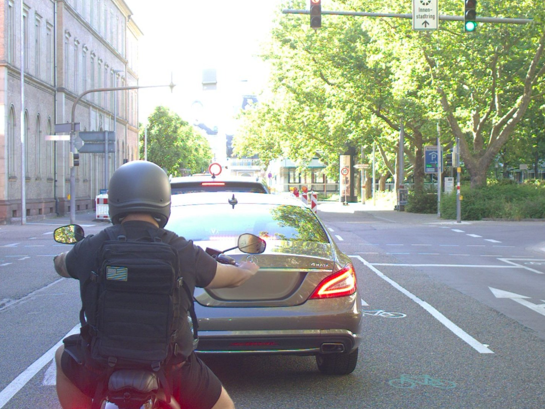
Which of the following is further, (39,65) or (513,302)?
(39,65)

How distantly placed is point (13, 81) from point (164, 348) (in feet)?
146

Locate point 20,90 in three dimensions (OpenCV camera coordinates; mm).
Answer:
(-9547, -4293, 49125)

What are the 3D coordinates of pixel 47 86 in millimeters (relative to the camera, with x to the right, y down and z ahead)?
(-9546, -4965, 55082)

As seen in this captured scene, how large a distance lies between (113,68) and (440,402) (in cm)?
6862

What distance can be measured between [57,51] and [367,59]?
60.1 feet

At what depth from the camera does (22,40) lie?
50531 millimetres

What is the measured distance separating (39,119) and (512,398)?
46.1 metres

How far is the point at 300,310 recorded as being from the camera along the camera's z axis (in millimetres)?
9162

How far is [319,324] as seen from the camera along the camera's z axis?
9134 millimetres

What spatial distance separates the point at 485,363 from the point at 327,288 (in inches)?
108

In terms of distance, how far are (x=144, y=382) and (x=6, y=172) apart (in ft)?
146

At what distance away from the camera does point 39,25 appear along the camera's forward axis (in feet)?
176

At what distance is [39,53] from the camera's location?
53716 millimetres

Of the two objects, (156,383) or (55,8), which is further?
(55,8)

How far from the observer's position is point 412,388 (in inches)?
383

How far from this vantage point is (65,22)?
60.1 metres

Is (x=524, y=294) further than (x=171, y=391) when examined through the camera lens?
Yes

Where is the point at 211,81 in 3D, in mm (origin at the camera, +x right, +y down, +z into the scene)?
(-2445, -4871, 51738)

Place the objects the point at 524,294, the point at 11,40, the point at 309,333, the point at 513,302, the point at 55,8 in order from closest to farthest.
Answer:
the point at 309,333 < the point at 513,302 < the point at 524,294 < the point at 11,40 < the point at 55,8

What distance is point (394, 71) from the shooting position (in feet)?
235

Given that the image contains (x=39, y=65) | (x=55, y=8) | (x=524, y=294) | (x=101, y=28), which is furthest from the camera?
(x=101, y=28)

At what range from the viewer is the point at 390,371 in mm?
10675
